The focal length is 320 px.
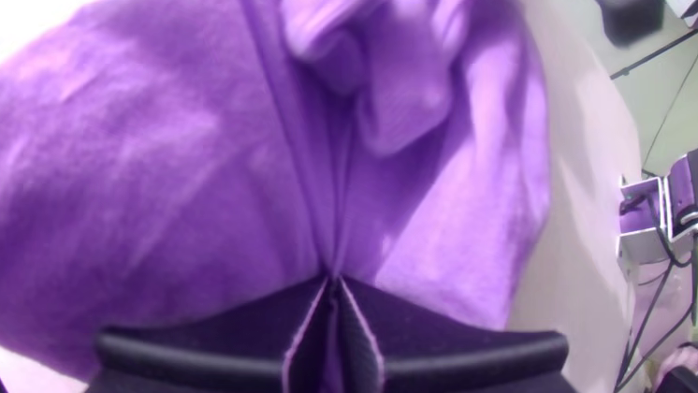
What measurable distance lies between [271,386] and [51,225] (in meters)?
0.068

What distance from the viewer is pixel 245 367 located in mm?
36

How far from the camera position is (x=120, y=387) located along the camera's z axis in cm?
3.1

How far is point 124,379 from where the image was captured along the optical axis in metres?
0.033

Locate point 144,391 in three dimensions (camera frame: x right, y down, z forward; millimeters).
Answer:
(-28, 27, 32)

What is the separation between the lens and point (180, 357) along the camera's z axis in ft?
0.116

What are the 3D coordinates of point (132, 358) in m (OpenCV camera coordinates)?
(-0.031, 0.024, 0.035)

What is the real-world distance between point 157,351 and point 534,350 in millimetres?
54

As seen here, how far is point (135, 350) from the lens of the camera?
0.035 m

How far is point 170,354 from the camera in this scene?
0.116 ft

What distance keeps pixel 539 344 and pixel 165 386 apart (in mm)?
55

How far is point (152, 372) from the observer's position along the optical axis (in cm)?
3.5

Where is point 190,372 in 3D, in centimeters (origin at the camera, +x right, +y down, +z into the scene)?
(-2.1, 2.4, 3.5)

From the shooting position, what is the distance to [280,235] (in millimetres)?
95

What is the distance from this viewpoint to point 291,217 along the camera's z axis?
0.319ft
